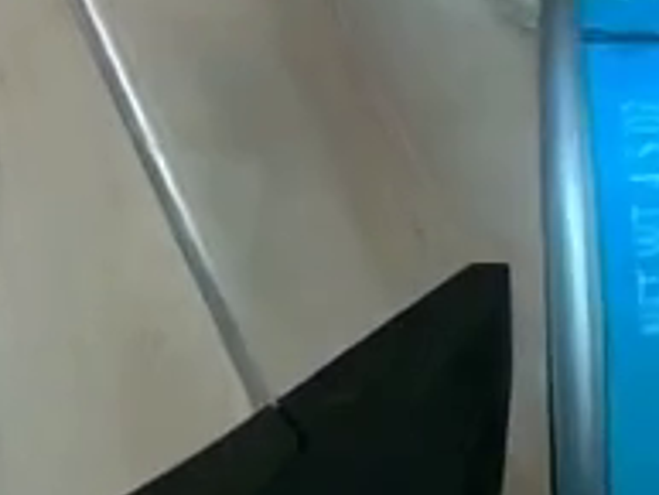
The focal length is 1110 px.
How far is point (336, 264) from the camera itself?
216mm

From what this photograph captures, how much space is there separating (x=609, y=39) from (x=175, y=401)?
154 mm

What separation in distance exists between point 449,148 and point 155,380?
2.78 inches

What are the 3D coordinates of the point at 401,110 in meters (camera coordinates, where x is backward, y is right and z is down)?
(-0.213, 0.014, -0.026)

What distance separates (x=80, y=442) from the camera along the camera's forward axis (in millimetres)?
233

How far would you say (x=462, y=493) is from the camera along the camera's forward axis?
0.292 ft

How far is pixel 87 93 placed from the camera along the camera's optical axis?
240 mm

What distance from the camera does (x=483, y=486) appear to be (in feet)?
0.313

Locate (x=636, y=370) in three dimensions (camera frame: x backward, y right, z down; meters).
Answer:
(-0.073, 0.020, 0.008)

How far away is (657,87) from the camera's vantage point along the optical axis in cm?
8.2

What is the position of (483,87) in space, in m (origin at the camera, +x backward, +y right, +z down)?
(-0.207, 0.029, -0.030)

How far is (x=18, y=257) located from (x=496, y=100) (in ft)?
0.330

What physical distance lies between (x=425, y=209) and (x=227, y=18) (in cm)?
5.7

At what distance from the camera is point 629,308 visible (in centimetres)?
7.4

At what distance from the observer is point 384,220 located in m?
0.213

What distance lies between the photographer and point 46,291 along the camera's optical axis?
0.239m
